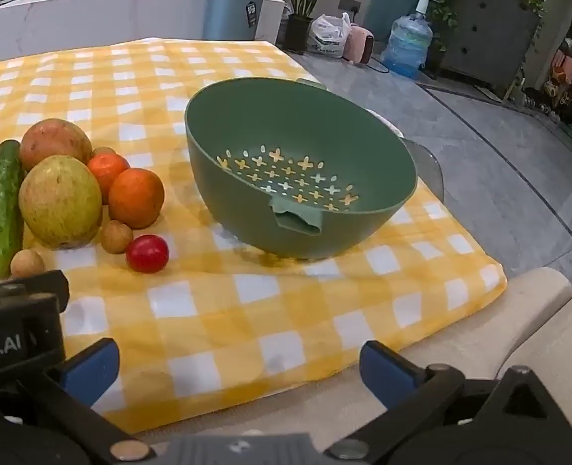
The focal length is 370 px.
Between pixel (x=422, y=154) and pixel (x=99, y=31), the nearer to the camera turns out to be pixel (x=422, y=154).
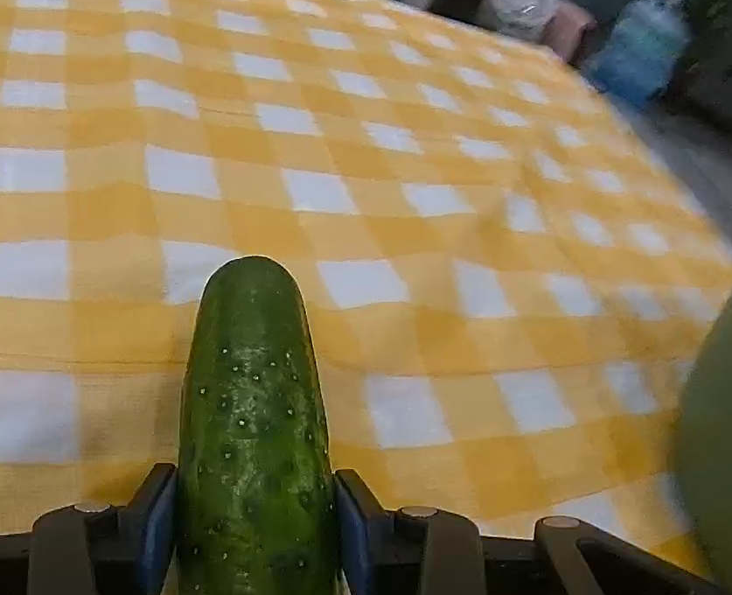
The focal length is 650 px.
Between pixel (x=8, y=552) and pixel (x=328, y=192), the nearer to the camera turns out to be pixel (x=8, y=552).
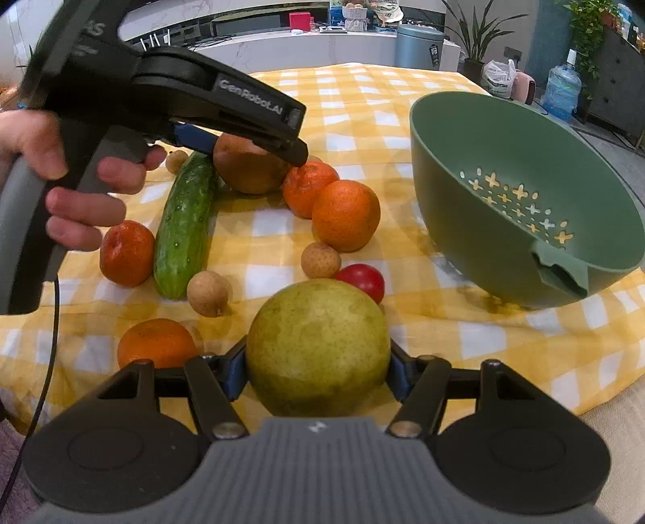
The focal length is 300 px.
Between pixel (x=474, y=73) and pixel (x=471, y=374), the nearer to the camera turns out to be pixel (x=471, y=374).
